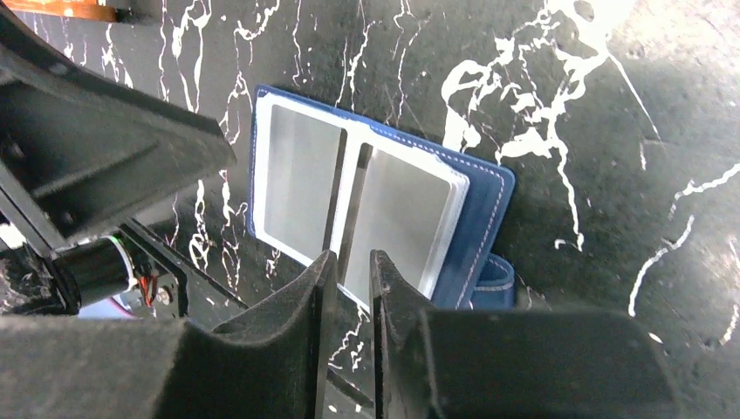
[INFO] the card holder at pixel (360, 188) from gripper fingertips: 5.8 centimeters.
